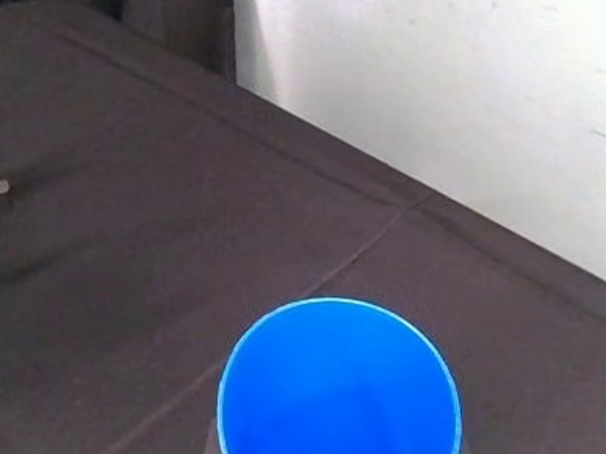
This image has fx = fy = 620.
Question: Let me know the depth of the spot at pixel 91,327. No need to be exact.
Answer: about 39 centimeters

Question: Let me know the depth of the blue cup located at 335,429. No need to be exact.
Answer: about 19 centimeters

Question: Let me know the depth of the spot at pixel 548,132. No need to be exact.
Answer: about 70 centimeters

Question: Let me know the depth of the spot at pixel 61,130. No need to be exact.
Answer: about 55 centimeters

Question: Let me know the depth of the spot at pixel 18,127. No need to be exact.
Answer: about 55 centimeters

